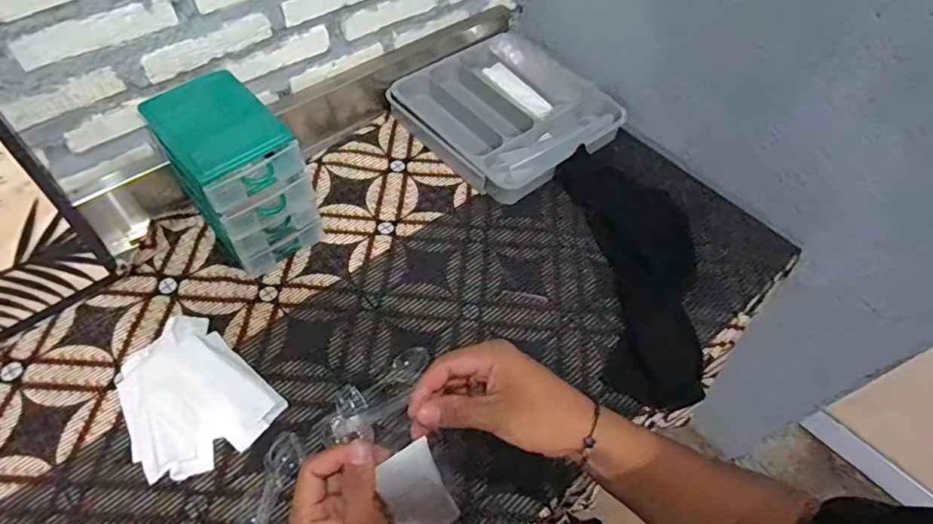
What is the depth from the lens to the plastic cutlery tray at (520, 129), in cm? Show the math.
Opposite edges: (387, 91), (625, 120)
Physical span parallel to the image plane ≈ 45.3 cm
Span in the image = sqrt((625 - 387)^2 + (120 - 91)^2) = 240 px
Focal length ≈ 530 px
Distance = focal length * physical span / span in the image = 530 * 45.3 / 240 = 100.0 cm
